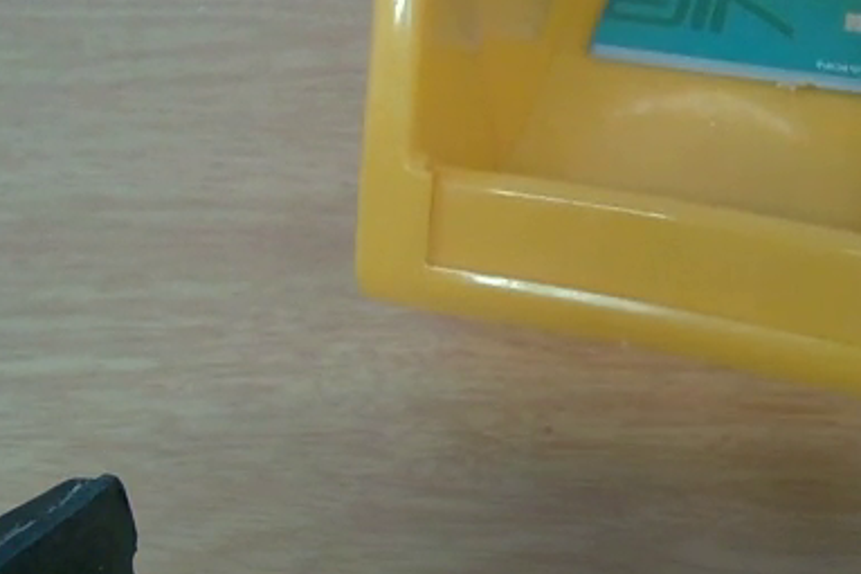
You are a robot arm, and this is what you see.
With 0.08 m more along my pointing direction, would I still be short of the green card? Return JSON.

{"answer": true}

How big is the sideways gap from the hand to the green card, and which way? Answer in meters. No need to be exact. Return JSON. Use signs: + is right.

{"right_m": 0.06}

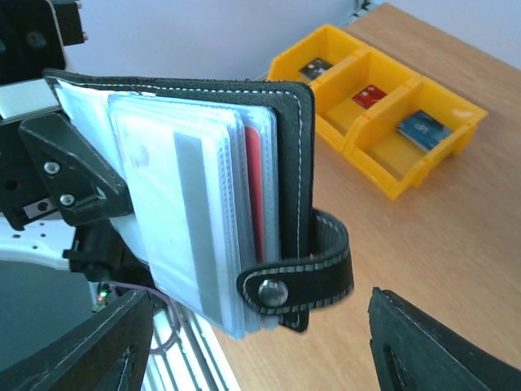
With 0.06 m more along my pointing direction, would I still be short of the red card near [254, 195]? Return JSON.

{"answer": false}

How big is the sideways gap from the hand to the whitish card near [154, 187], and which way? Answer in meters. No need to be exact. Return JSON. Use signs: + is right.

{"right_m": -0.04}

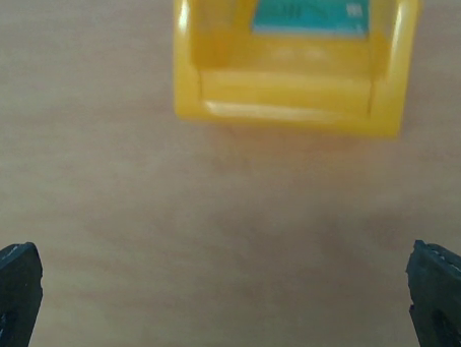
With 0.11 m more along my pointing direction, would I still be short of the teal card near [310, 13]? Return JSON.

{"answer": true}

How big is the sideways gap from the hand to the teal card near [310, 13], and which way? Answer in meters. No need to be exact. Return JSON. Positive means right.

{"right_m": 0.07}

